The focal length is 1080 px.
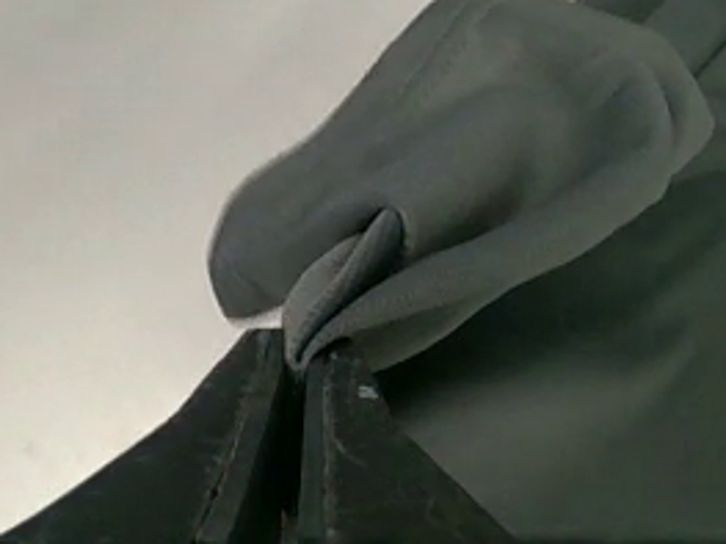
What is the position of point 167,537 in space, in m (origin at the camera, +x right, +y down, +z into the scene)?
(-0.014, 0.019, 0.080)

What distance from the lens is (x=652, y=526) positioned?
0.425 meters

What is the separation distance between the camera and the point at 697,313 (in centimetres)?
43.7

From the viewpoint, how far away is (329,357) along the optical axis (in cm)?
13.3

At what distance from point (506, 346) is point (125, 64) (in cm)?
25.6

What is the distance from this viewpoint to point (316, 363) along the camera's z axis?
0.130 meters

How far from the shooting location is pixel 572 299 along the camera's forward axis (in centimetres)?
43.1

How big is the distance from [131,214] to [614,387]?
245 millimetres

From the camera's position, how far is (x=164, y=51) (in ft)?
1.807

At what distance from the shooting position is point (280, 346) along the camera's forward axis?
0.138m

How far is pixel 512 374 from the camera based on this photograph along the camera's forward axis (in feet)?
1.387

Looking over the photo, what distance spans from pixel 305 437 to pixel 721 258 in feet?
1.196

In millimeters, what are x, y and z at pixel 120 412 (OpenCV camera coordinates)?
(-112, 65, 499)

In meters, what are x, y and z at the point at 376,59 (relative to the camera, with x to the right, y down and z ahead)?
(0.007, -0.104, 0.527)

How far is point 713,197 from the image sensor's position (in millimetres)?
434
